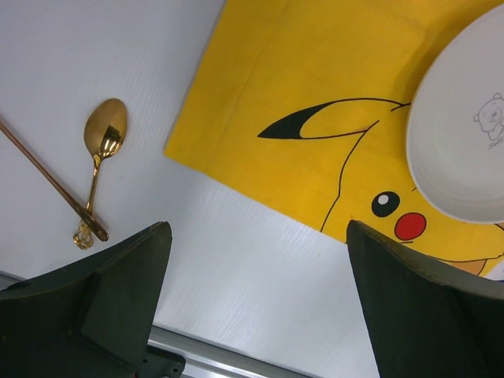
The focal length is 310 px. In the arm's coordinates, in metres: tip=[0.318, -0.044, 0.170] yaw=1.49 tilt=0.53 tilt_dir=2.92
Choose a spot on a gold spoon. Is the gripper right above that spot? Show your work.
Gold spoon: pixel (105, 136)
Going straight down, the gripper lands at: (246, 155)
Error right in the picture ≈ -0.127 m
Error up in the picture ≈ 0.021 m
Picture right, in the arm's axes = (cos(yaw), sin(yaw)) = (cos(1.49), sin(1.49)) = (0.081, 0.997)
Picture up, in the arm's axes = (-sin(yaw), cos(yaw)) = (-0.997, 0.081)
Move = error right × picture right + error up × picture up = -0.127 × (0.081, 0.997) + 0.021 × (-0.997, 0.081) = (-0.031, -0.125) m
New position = tip + move = (0.318, -0.044) + (-0.031, -0.125) = (0.287, -0.169) m
Length of the move = √((-0.031)² + (-0.125)²) = 0.129 m
Lined up (within 0.02 m)? 0.129 ≥ 0.02, so no
